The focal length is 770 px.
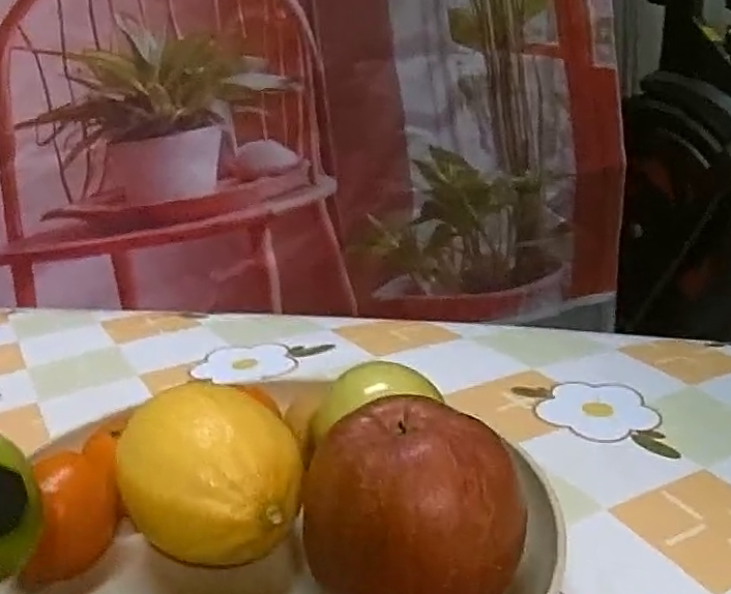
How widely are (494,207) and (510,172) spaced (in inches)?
2.36

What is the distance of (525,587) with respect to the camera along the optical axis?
19.6 centimetres

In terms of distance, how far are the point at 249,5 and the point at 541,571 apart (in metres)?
0.863

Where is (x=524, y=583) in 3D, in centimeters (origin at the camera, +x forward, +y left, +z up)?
(19.9, -4.6, -7.5)

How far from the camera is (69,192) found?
0.882 m

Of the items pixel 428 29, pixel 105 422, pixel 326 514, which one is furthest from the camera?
pixel 428 29

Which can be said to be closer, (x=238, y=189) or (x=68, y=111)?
(x=68, y=111)

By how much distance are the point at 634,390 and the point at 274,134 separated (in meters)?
0.718

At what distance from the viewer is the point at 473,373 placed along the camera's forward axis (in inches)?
14.62

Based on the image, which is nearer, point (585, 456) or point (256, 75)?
point (585, 456)

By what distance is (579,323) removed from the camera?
1274 mm

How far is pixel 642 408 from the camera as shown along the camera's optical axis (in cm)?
32.9

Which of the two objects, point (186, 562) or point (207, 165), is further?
point (207, 165)

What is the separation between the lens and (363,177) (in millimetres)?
1047

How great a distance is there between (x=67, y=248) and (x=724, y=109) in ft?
3.190

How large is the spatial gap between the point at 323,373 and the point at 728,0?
3.331 feet

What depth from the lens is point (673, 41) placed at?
116.3 cm

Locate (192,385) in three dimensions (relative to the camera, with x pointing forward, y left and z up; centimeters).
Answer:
(23.6, 5.4, -2.7)

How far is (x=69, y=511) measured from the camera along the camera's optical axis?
22.1 cm

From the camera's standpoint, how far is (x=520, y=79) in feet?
3.630

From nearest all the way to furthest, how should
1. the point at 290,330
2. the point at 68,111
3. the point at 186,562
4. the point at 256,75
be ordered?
the point at 186,562 → the point at 290,330 → the point at 68,111 → the point at 256,75

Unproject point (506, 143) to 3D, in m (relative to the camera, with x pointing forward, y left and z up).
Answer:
(1.126, -0.214, 0.232)

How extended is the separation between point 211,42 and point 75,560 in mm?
801
